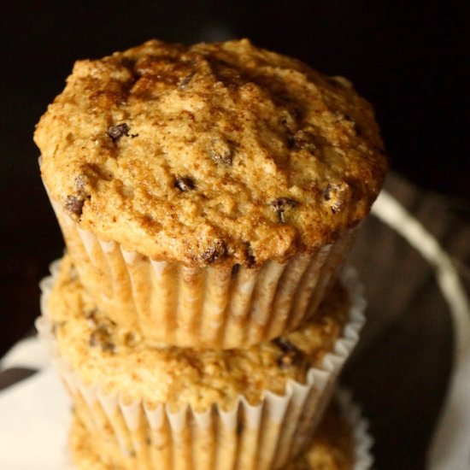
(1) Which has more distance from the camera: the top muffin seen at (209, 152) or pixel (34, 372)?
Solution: Pixel (34, 372) lies farther out.
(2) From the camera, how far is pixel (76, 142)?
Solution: Approximately 206 mm.
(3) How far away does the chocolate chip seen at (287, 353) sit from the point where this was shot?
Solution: 232 mm from the camera.
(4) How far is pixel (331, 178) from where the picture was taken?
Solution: It's 206 mm away.
